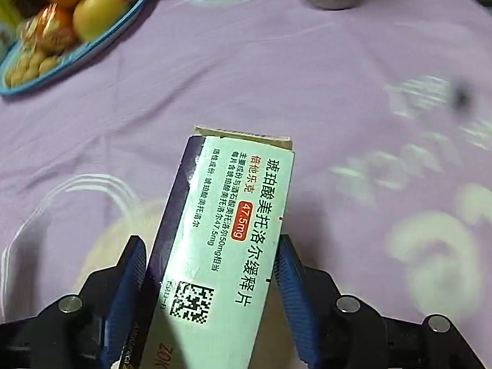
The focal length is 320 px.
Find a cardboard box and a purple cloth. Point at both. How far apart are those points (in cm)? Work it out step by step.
Cardboard box: at (190, 342), depth ≈ 9.1 cm
Purple cloth: at (482, 208), depth ≈ 14.2 cm
Difference in the image plane ≈ 17.6 cm
Depth difference = 14.2 - 9.1 = 5.1 cm
Total distance = √(difference in the image plane² + depth difference²) = √(17.6² + 5.1²) = 18.3 cm
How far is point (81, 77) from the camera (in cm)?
37.1
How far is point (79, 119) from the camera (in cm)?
31.8
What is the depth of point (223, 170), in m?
0.118
